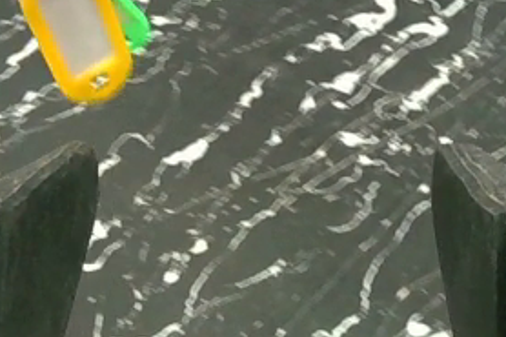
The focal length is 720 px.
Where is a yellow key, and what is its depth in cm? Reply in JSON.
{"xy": [68, 4], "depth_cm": 17.7}
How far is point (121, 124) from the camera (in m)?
0.47
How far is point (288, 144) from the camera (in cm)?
43.4
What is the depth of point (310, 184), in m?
0.41
